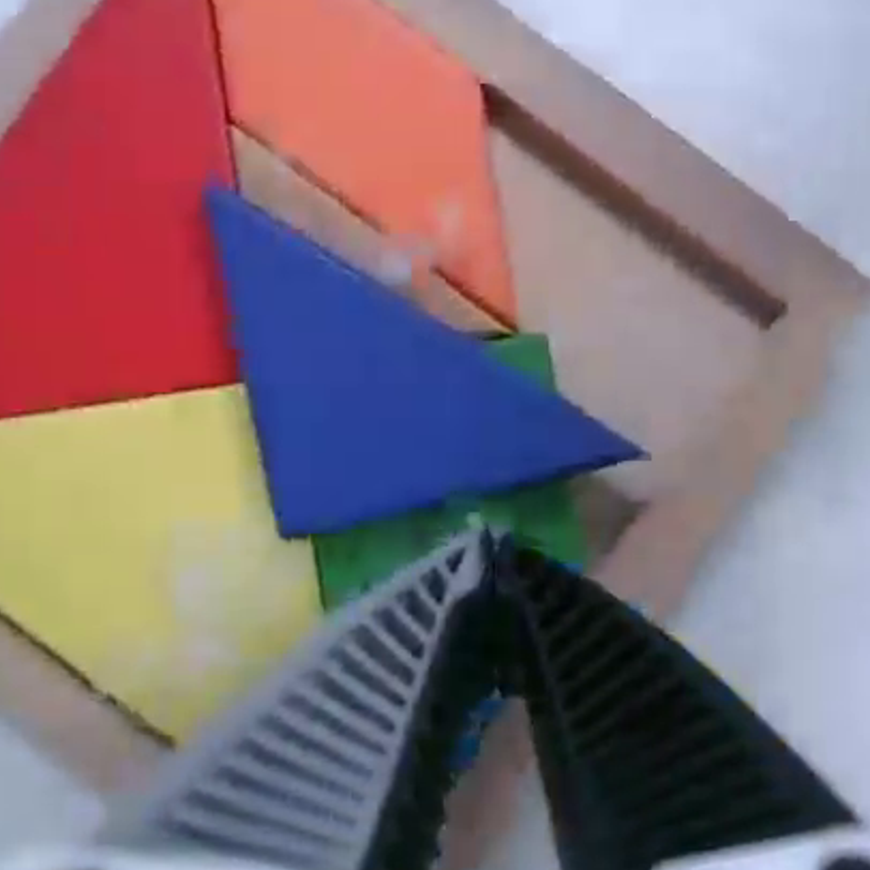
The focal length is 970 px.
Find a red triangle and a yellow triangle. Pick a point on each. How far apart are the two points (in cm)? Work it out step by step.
Red triangle: at (67, 273), depth ≈ 12.8 cm
Yellow triangle: at (101, 532), depth ≈ 12.7 cm
Gap across the image ≈ 3.4 cm
Depth gap = 12.8 − 12.7 = 0.1 cm
Distance = √(gap across the image² + depth gap²) = √(3.4² + 0.1²) = 3.4 cm
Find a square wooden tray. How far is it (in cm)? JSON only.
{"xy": [806, 288], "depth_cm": 12.6}
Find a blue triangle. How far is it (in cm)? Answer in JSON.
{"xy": [388, 395], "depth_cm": 11.9}
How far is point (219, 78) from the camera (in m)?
0.128
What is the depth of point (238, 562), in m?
0.126
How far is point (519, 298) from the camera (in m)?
0.130
